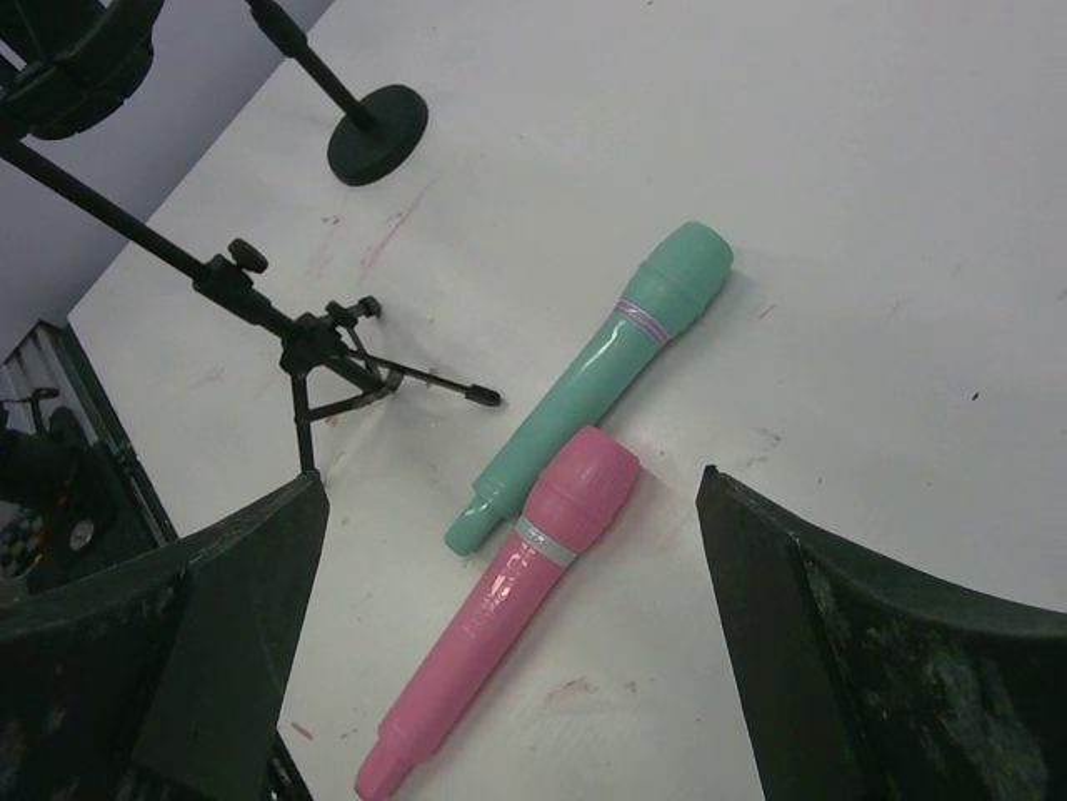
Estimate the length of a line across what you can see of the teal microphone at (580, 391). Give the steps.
Physical size ~ 23.4 cm
Opposite edges: (447, 545), (718, 235)
Size in pixels = sqrt((718 - 447)**2 + (545 - 235)**2) = 412 px
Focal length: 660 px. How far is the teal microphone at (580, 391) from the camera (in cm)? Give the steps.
Depth = focal length * physical size / size in pixels = 660 * 23.4 / 412 = 37.5 cm
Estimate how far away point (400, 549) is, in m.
0.423
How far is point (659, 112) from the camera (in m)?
0.474
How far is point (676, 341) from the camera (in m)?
0.393
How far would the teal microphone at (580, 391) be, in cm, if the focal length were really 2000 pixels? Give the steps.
Depth = focal length * physical size / size in pixels = 2000 * 23.4 / 412 = 113.6 cm
